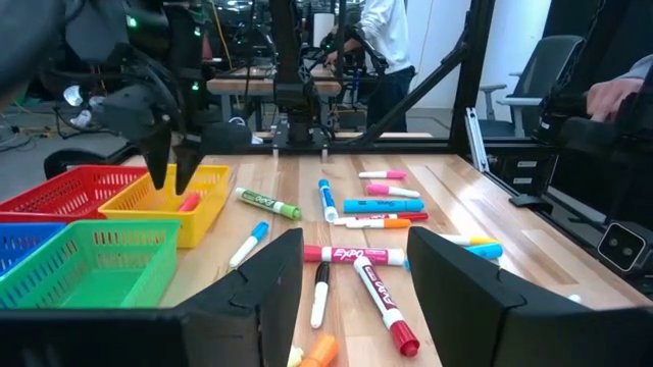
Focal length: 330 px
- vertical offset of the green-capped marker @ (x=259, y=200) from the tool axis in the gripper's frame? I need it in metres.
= down: 0.133
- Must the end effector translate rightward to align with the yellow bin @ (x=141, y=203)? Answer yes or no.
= no
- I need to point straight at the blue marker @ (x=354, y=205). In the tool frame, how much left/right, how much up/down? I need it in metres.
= right: 0.027, down: 0.138
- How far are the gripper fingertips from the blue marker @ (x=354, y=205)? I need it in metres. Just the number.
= 0.384
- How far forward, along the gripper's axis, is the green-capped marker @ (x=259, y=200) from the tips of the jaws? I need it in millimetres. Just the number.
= 364
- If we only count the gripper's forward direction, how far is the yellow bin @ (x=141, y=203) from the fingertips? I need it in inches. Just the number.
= 12.3
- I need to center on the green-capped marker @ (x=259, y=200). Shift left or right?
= left
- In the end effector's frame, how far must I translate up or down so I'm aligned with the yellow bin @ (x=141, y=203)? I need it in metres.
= down: 0.117
